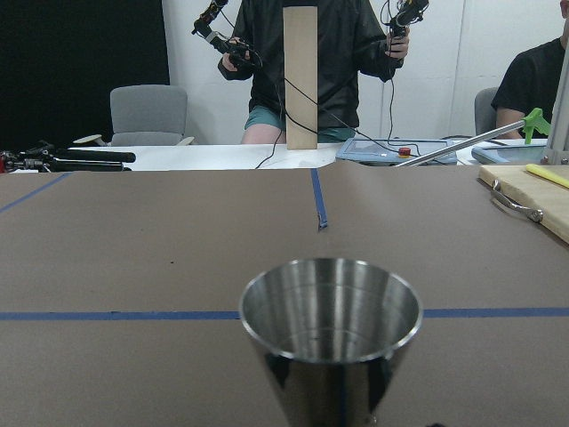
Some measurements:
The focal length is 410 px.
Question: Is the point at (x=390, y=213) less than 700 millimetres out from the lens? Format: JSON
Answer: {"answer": true}

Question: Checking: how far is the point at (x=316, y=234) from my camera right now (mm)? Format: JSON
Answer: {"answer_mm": 433}

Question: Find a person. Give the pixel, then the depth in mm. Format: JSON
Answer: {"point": [338, 55], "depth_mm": 1510}

